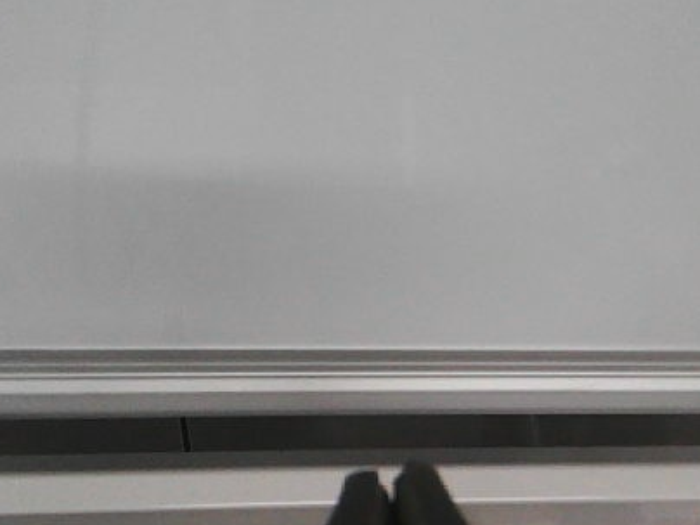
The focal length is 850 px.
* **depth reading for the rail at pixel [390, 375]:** 21.7 centimeters
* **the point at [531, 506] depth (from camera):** 24.7 centimeters
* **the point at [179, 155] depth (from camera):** 20.9 centimeters
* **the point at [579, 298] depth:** 24.1 centimeters
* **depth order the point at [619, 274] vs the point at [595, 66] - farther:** The point at [619, 274]
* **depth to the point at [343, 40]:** 19.9 centimeters
